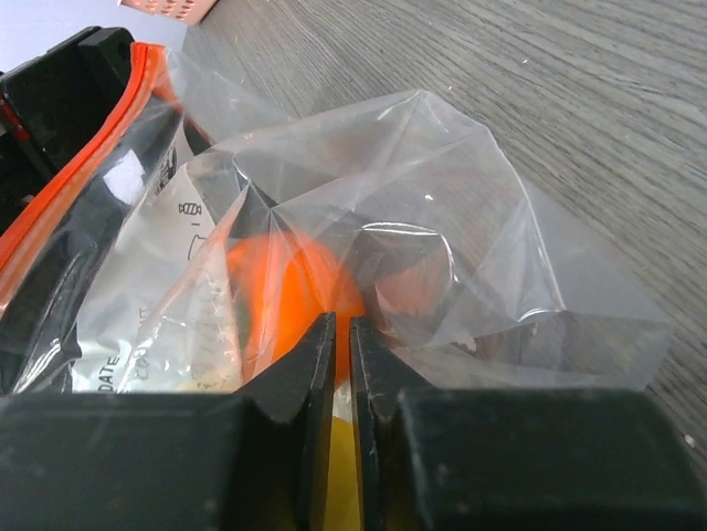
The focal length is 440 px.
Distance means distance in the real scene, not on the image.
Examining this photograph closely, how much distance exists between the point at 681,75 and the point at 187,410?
13.3cm

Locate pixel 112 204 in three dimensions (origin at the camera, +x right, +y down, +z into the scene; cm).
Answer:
(-8.0, -2.2, 14.6)

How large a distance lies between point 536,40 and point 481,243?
0.07m

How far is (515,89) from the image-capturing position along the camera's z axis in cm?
14.5

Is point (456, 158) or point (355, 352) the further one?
point (456, 158)

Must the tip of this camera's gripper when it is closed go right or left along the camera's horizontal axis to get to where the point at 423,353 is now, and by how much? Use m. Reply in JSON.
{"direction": "right", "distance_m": 0.030}

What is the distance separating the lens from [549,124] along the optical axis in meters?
0.13

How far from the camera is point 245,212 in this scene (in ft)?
0.54

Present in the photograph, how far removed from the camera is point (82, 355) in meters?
0.14

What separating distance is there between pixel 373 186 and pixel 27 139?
13.5cm

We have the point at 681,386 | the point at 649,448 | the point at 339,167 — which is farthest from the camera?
the point at 339,167

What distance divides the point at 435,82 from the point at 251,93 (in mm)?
209

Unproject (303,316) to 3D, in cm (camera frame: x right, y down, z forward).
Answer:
(-1.5, 1.6, 14.7)

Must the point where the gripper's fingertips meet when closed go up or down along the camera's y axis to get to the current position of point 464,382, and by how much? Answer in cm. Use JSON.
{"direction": "down", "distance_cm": 2.0}

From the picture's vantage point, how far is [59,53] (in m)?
0.17

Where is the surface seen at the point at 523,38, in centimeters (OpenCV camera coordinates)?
(5.9, -7.8, 14.4)

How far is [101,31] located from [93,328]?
128 mm

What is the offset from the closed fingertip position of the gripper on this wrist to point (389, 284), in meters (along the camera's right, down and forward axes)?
(0.019, -0.012, 0.021)

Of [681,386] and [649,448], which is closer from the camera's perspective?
[649,448]

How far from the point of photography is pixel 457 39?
0.551 feet

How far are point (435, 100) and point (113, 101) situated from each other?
0.447 ft

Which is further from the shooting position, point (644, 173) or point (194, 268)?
point (194, 268)

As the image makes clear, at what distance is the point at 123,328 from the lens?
0.451ft

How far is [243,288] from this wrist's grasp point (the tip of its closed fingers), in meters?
0.04

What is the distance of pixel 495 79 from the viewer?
0.498 feet

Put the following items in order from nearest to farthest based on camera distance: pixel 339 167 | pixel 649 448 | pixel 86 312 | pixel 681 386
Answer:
1. pixel 649 448
2. pixel 681 386
3. pixel 86 312
4. pixel 339 167

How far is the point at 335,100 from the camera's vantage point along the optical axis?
239mm
